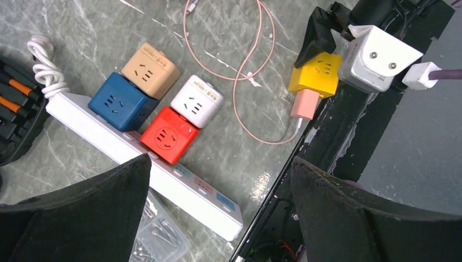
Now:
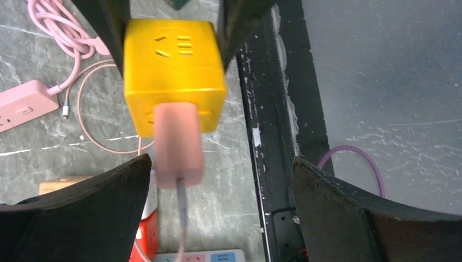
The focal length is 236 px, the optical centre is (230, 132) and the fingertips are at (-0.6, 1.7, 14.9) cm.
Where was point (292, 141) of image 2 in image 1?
[333, 159]
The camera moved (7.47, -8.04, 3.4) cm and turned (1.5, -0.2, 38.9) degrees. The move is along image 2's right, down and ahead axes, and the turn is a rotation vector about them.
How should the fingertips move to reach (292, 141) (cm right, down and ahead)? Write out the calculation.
Match in image 1: (333, 159)
Lens distortion: small
Without the rotation = (333, 159) rotated by (-1.5, 0.2, -38.9) degrees = (330, 94)
Shift in y = 94 - 141 = -47 px
Pixels from centre = 94 - 132 = -38 px
Depth = (focal length * move down - pixels from centre * move ahead) / shift = (236 * (-8.04) - (-38) * 3.4) / (-47) = (-1897.44 - (-129.2)) / (-47) = -1768.24 / (-47) = 37.6 cm
Right of the camera = (x - centre x) * depth / focal length = (292 - 230) * 37.6 / 236 = 9.9 cm
Down from the camera = (y - centre y) * depth / focal length = (141 - 132) * 37.6 / 236 = 1.4 cm
From the fingertips = (right, down, depth) - fingertips = (9.9, 1.4, 37.6) - (-0.6, 1.7, 14.9) = (10.5, -0.3, 22.7) cm
Would the fingertips close on that exact spot? no
